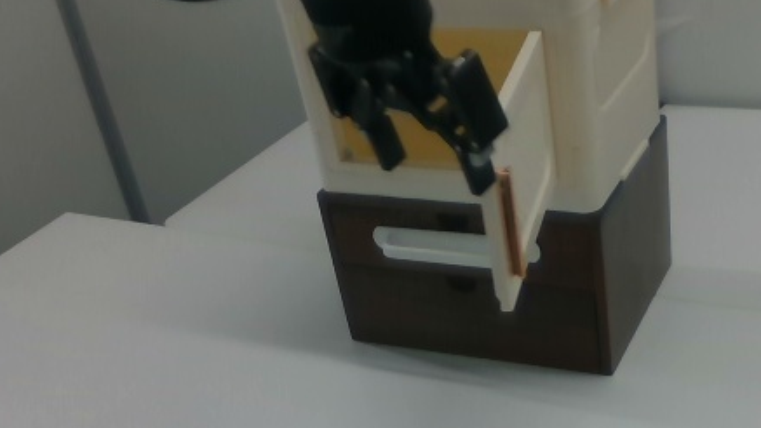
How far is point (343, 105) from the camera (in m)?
0.749
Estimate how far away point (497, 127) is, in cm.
67.5
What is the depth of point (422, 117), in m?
0.681
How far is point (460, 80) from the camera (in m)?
0.644
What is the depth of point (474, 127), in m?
0.661
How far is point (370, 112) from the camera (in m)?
0.730
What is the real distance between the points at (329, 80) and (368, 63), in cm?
9.0
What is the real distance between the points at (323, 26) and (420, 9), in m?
0.060
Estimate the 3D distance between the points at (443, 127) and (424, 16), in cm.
7.1
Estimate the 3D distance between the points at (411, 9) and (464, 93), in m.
0.059
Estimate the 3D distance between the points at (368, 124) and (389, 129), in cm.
2.1
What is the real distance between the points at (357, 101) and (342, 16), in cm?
9.5
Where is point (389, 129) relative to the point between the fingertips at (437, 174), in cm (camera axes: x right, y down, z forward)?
-3.6, -3.4, 1.1
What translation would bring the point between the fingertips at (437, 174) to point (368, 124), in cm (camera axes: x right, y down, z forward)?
-4.9, -3.5, -0.5
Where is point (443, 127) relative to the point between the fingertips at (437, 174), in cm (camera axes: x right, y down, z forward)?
0.7, -2.0, -7.0
